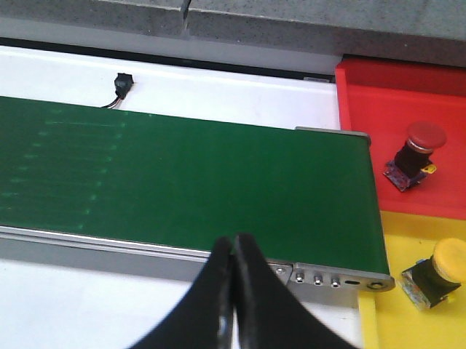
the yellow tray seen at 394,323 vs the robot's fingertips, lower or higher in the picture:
Lower.
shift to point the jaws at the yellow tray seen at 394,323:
Right 14.2 cm, down 17.5 cm.
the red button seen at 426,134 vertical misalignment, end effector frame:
Down 2.8 cm.
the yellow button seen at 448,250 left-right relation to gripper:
Right.
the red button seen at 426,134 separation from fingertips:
32.5 cm.
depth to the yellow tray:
32.4 cm.
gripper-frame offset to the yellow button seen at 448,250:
Right 17.2 cm, down 9.5 cm, forward 15.3 cm.
